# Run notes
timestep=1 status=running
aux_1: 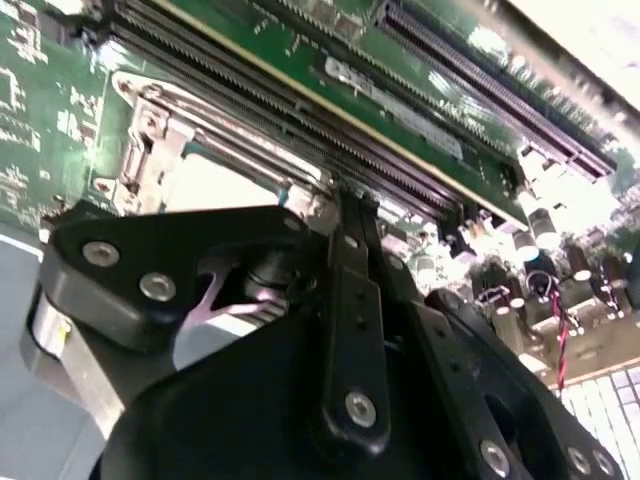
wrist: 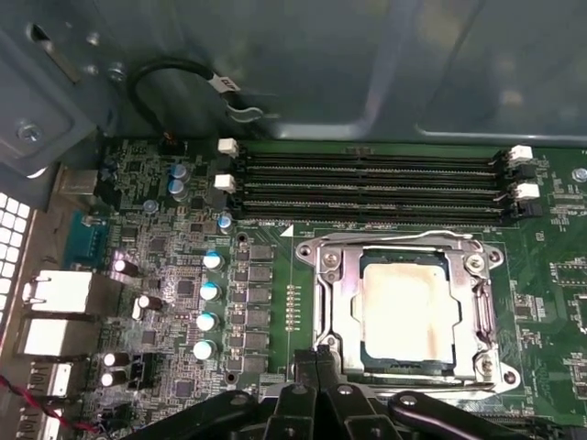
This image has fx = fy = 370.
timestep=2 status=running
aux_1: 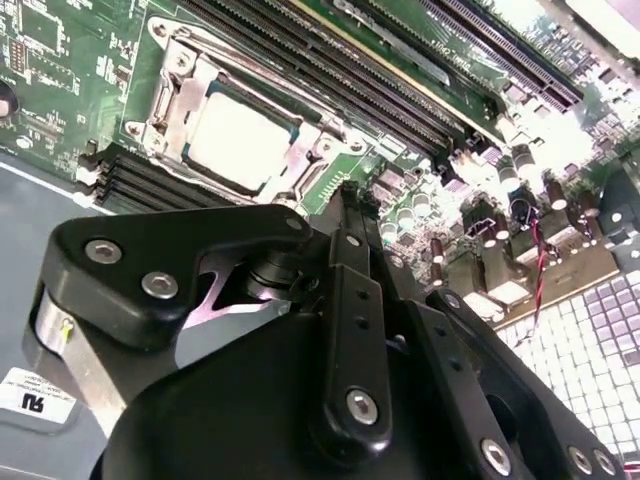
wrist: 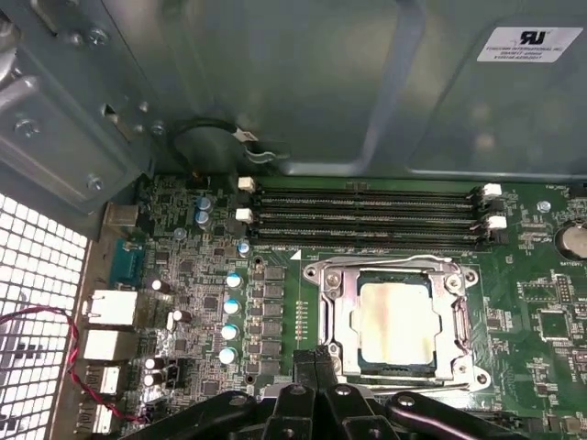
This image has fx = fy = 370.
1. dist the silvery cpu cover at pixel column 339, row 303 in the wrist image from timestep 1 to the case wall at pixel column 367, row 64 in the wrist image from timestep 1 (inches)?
About 4.1 inches
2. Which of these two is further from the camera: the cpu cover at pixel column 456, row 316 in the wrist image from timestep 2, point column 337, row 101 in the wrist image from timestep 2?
The cpu cover at pixel column 456, row 316 in the wrist image from timestep 2
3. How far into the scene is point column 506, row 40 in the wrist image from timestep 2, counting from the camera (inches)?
About 5.1 inches
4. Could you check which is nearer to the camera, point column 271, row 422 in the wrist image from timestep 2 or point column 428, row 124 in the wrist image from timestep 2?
Point column 271, row 422 in the wrist image from timestep 2
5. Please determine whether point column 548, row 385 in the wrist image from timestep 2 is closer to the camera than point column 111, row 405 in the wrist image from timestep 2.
No
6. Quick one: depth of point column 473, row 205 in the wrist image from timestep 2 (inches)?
About 8.7 inches
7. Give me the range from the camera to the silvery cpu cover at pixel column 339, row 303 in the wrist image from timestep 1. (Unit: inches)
About 6.6 inches
